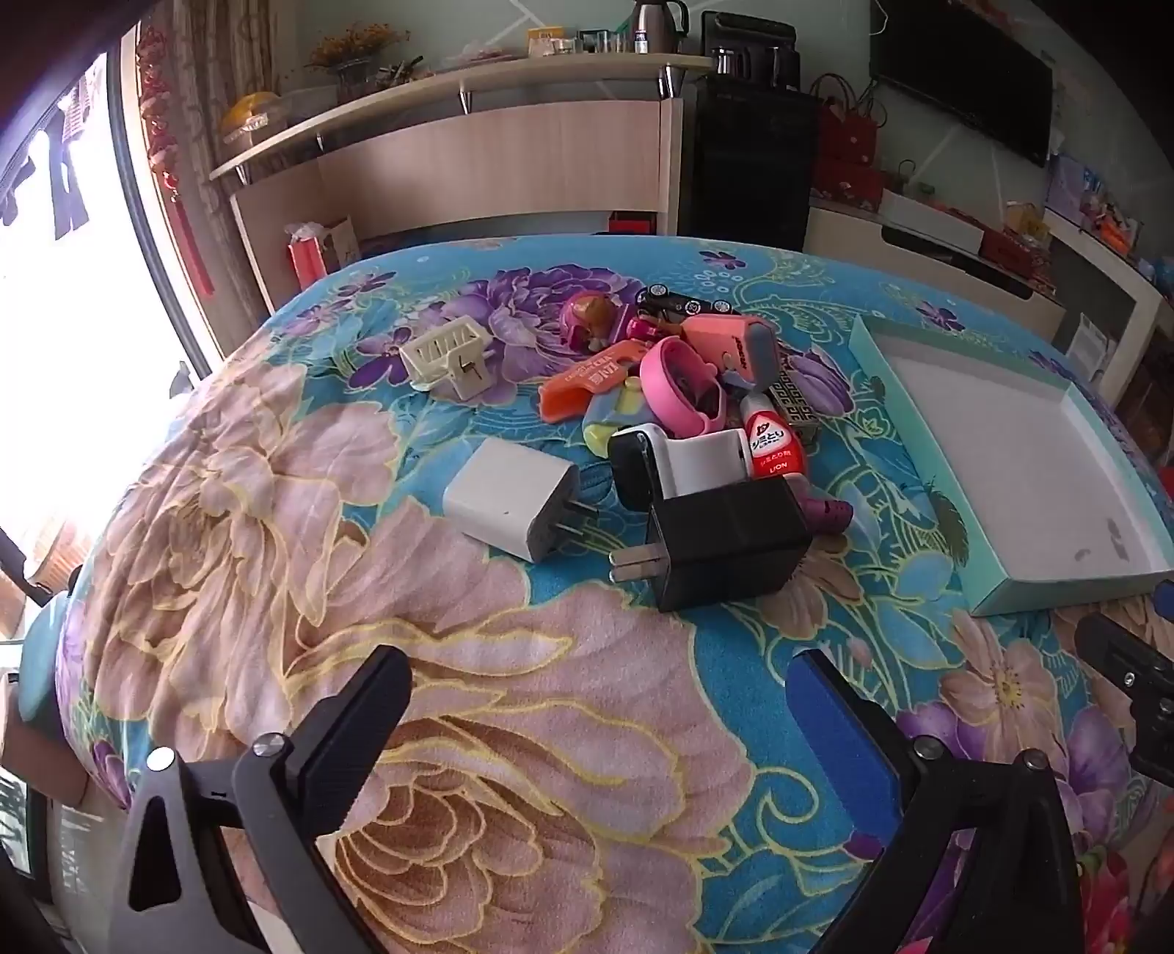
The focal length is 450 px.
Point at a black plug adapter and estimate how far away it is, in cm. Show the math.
Pixel: (735, 541)
Edges: (612, 567), (807, 527)
Apparent size = √((807 - 612)² + (567 - 527)²) = 199 px
Real size ≈ 6.7 cm
Depth = focal length × real size / apparent size = 450 × 6.7 / 199 = 15.2 cm
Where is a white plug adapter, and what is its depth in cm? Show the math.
Pixel: (511, 494)
Edges: (458, 473), (565, 518)
Apparent size = √((565 - 458)² + (518 - 473)²) = 116 px
Real size ≈ 4.8 cm
Depth = focal length × real size / apparent size = 450 × 4.8 / 116 = 18.6 cm
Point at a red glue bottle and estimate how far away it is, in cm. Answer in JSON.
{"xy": [776, 448], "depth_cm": 19.1}
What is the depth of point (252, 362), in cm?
28.8
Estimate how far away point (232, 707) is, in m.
0.135
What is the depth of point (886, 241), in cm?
100.4
